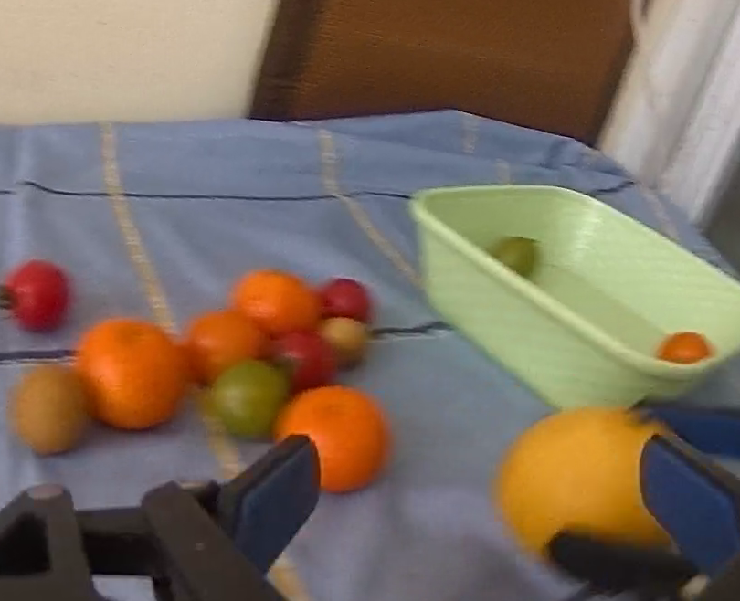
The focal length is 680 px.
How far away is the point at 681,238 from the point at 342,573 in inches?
19.41

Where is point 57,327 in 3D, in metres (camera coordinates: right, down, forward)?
(-0.132, 0.011, 0.264)

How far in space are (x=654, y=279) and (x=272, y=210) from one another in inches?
9.73

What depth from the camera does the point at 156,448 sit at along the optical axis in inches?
8.87

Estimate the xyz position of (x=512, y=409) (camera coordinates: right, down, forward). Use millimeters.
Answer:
(64, 49, 300)

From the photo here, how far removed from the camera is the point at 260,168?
0.460 meters

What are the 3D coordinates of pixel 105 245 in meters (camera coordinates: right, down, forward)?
(-0.138, -0.028, 0.334)

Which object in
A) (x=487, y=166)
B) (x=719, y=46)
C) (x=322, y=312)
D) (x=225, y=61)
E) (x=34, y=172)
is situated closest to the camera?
(x=322, y=312)

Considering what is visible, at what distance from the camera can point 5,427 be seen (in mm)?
211

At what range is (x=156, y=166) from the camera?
16.99 inches

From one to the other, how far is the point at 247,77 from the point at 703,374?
0.390 metres

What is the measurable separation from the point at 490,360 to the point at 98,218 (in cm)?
22.5

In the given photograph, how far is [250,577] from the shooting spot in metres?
0.077

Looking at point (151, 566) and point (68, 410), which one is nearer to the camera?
point (151, 566)

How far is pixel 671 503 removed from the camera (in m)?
0.119

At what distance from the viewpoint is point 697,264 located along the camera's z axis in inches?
15.45

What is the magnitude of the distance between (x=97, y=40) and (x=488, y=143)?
34.7 centimetres

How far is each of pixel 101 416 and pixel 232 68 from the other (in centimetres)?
34.2

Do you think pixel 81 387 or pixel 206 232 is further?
pixel 206 232

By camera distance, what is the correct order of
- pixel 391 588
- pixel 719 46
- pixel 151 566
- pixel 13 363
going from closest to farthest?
pixel 151 566 → pixel 391 588 → pixel 13 363 → pixel 719 46

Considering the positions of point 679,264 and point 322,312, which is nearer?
point 322,312

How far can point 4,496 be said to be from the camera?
0.187 meters

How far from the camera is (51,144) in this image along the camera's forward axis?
1.383 feet
